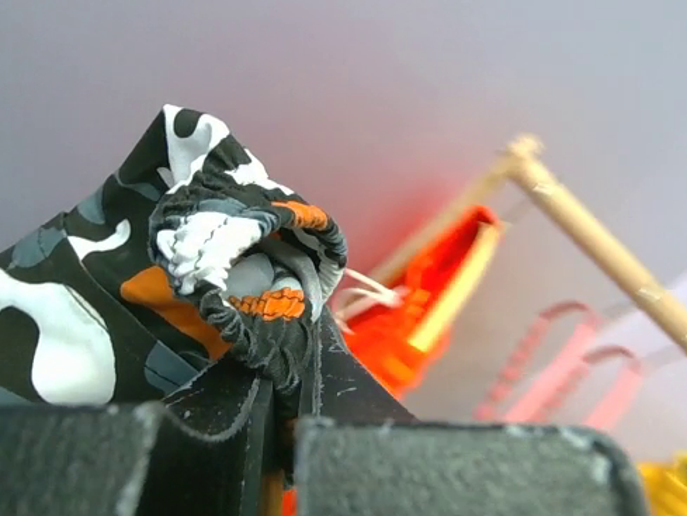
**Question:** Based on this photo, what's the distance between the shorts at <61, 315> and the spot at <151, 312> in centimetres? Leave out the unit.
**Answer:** 2.5

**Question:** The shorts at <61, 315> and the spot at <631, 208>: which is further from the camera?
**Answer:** spot at <631, 208>

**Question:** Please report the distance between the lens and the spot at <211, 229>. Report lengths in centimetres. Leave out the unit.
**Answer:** 10.7

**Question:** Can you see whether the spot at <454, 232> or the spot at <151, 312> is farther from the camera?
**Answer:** spot at <454, 232>

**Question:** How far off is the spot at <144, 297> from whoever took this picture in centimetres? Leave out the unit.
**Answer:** 14.1

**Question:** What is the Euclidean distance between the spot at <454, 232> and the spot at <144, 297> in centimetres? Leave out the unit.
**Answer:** 47.1

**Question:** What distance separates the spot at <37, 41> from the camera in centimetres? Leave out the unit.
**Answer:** 45.1

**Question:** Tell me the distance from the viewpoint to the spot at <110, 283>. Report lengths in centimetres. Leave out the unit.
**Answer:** 14.4

